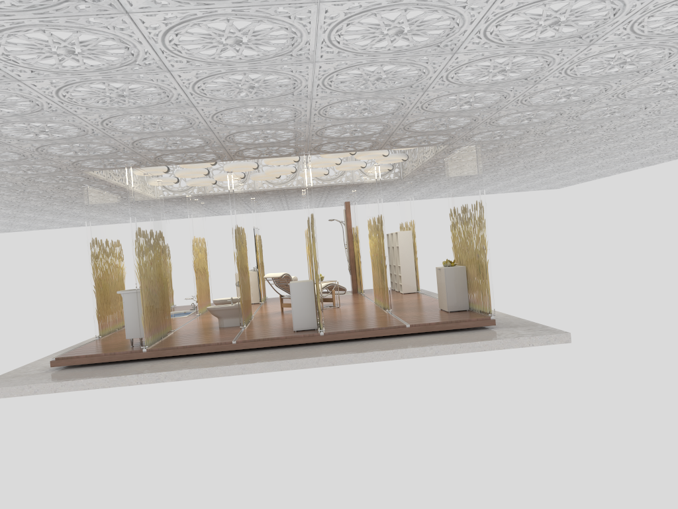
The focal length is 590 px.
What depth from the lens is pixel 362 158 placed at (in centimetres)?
1219

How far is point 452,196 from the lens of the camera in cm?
1002

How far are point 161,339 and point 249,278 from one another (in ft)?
8.24

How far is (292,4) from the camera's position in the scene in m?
3.85

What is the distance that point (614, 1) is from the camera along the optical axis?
4269 mm

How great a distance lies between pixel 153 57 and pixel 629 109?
6643 millimetres

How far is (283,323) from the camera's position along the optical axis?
32.6ft

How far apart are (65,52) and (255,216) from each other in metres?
10.0

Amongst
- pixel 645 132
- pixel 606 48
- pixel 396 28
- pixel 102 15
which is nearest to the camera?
pixel 102 15

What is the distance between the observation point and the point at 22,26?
151 inches

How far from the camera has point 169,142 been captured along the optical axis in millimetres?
7913

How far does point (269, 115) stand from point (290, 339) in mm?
3183

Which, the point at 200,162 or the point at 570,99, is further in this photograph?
the point at 200,162

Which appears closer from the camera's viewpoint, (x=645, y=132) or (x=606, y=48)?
(x=606, y=48)

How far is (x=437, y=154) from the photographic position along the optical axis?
36.5 ft

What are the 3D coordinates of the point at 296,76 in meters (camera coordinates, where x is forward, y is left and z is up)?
(5.43, 0.39, 1.64)

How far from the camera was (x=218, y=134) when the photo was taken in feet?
25.2

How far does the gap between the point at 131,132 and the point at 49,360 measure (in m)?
4.16

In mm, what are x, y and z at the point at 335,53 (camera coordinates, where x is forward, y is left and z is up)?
(4878, 30, 1669)

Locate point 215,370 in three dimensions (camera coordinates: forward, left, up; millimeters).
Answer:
(7346, 1545, -1446)

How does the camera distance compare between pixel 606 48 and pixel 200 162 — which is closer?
pixel 606 48

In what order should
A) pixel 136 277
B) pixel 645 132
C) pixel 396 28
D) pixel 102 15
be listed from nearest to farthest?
pixel 102 15
pixel 396 28
pixel 136 277
pixel 645 132

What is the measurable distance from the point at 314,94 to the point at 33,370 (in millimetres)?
5624
